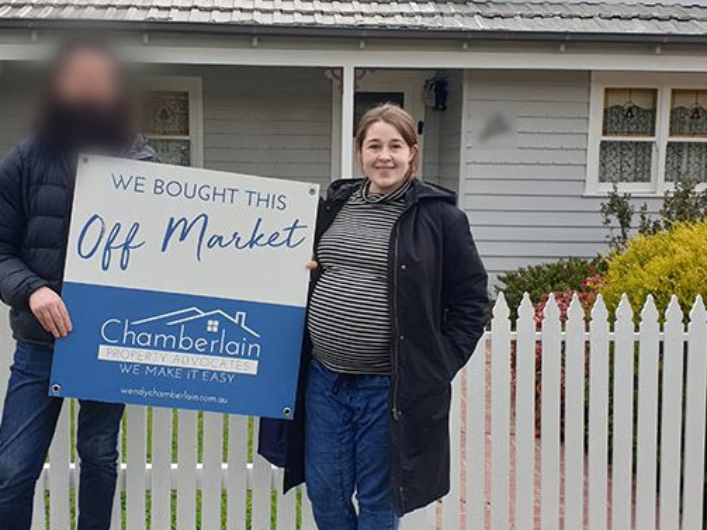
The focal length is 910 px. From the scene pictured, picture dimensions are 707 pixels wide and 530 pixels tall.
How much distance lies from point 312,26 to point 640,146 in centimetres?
403

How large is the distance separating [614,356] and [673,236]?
2.19m

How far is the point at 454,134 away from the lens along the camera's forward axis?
10.3 m

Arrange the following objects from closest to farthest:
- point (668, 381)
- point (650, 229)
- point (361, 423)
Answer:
point (361, 423)
point (668, 381)
point (650, 229)

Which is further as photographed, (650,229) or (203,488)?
(650,229)

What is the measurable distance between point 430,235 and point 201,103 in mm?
8448

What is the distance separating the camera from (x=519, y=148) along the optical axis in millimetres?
9988

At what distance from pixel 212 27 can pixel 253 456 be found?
5.73 m

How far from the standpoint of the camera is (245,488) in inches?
149

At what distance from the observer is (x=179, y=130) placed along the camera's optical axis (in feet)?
35.9

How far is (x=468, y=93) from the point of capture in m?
9.88

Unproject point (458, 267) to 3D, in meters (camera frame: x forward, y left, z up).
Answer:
(2.91, -0.34, -0.01)

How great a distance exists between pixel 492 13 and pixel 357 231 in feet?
23.7

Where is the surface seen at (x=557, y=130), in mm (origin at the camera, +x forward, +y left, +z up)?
(10030, -2235, 1482)

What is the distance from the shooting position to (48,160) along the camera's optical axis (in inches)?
120

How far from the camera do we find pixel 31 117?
3172 mm

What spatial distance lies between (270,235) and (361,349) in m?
0.57

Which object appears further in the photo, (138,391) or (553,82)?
(553,82)

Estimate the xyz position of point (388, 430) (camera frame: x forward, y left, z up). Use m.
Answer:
(2.88, -0.11, -0.52)

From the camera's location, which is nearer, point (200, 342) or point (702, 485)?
point (200, 342)

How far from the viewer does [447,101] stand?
10620mm

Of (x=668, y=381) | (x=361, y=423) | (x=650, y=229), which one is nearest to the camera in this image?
(x=361, y=423)

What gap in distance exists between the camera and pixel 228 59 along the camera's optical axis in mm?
8837
